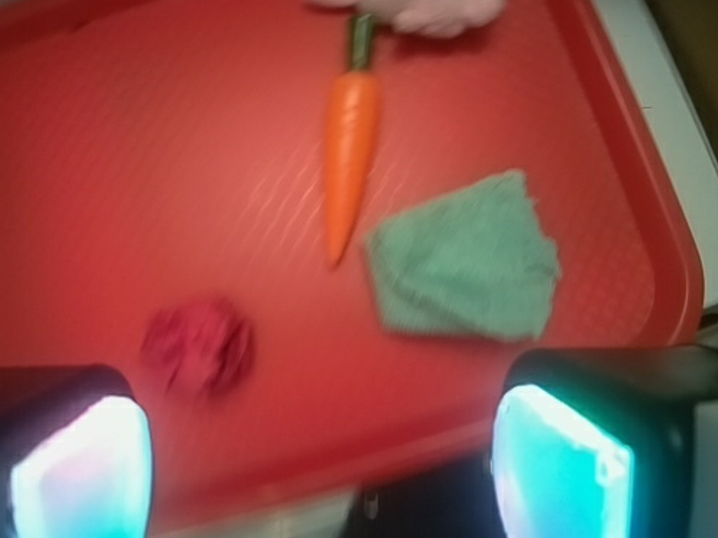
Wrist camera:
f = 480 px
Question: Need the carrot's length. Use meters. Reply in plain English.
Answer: It's 0.134m long.

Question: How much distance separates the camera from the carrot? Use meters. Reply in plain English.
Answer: It's about 0.243m away.

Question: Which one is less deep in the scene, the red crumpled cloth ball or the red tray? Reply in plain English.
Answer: I'd say the red crumpled cloth ball.

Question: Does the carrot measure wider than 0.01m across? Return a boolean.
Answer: True

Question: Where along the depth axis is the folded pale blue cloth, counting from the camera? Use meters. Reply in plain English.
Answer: The camera is 0.234m from the folded pale blue cloth.

